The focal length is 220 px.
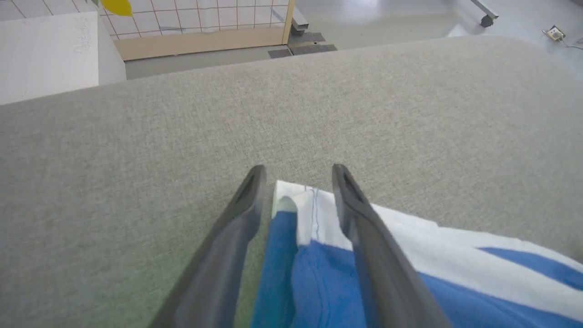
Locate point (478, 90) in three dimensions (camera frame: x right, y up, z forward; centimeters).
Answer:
(18.2, 6.2, 20.7)

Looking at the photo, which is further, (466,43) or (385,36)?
(385,36)

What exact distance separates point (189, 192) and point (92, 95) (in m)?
0.094

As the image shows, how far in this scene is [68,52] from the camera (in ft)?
1.277

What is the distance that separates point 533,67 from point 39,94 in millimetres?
725

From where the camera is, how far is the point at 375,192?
0.128 metres

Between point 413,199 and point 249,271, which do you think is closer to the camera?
point 249,271

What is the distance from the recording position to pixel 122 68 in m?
0.542

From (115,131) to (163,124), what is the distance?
2.5cm

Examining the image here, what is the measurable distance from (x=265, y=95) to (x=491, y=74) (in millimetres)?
251

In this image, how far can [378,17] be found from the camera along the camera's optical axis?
938 millimetres

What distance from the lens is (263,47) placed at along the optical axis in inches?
27.43

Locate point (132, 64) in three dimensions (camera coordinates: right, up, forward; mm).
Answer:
(-416, 242, 581)

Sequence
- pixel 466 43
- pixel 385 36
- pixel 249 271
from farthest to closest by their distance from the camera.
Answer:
1. pixel 385 36
2. pixel 466 43
3. pixel 249 271

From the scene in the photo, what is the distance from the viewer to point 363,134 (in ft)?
0.492

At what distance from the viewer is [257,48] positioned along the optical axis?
0.688 m

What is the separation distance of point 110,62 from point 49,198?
49.7 cm

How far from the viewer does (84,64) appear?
1.253 feet

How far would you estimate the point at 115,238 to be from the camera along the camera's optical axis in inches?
3.71

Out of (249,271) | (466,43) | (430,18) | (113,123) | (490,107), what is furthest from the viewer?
(430,18)

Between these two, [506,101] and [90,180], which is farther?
[506,101]

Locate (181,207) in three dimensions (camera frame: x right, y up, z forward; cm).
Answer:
(-5.1, -2.5, 10.6)

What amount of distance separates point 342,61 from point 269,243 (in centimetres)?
16.3
